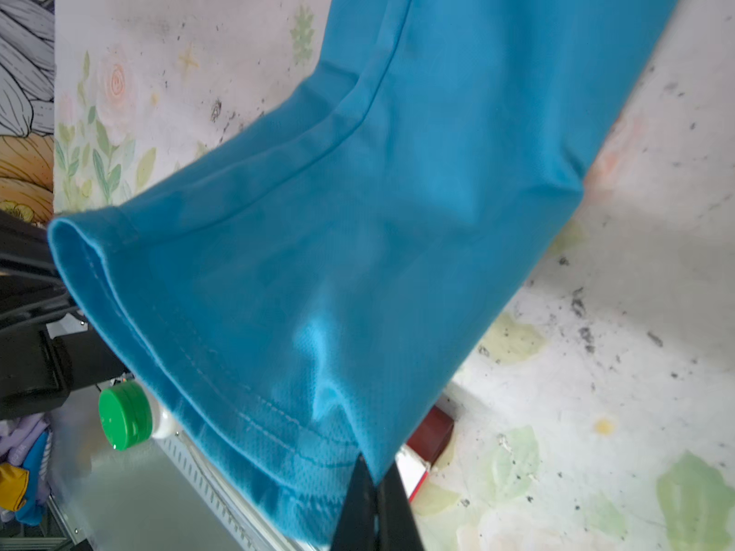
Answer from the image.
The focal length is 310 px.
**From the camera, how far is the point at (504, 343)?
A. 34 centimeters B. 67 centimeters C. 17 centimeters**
C

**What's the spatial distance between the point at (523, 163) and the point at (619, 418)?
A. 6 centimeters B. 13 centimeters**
B

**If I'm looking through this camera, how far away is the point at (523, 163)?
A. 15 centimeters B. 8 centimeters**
A

